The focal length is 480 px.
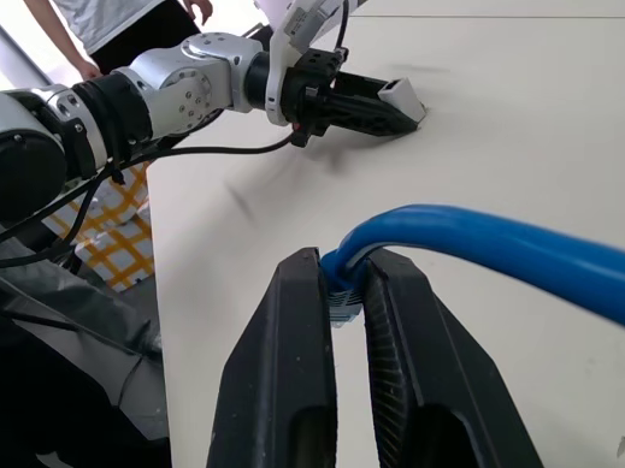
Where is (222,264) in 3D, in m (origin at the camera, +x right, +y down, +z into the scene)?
(-0.070, 0.023, 0.369)

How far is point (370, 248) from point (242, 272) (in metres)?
0.278

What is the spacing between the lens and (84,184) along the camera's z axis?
33.6 cm

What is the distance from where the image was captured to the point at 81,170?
31.8 centimetres

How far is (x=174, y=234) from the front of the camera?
17.99 inches

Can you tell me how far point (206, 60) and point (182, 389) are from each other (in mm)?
242

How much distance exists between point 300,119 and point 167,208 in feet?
0.709

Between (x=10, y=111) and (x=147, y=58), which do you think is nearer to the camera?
(x=10, y=111)

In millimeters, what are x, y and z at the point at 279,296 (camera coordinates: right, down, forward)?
(-5, 10, 76)

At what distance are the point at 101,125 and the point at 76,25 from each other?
96.6cm

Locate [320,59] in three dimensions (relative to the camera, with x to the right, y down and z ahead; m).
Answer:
(0.006, -0.133, 0.357)

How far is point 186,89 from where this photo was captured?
0.355m

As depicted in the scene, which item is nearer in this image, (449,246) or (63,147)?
(449,246)

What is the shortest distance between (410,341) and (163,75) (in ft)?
1.078

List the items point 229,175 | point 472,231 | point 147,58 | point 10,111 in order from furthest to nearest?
point 229,175, point 147,58, point 10,111, point 472,231

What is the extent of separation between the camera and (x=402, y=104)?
13.52 inches

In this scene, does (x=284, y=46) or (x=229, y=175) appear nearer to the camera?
(x=284, y=46)

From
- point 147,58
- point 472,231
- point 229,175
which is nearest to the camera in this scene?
point 472,231

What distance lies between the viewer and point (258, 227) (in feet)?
1.233

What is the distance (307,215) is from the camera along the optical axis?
0.348 metres

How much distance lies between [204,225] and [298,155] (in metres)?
0.107

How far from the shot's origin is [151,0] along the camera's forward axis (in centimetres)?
109.5

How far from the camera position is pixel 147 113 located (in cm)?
34.1
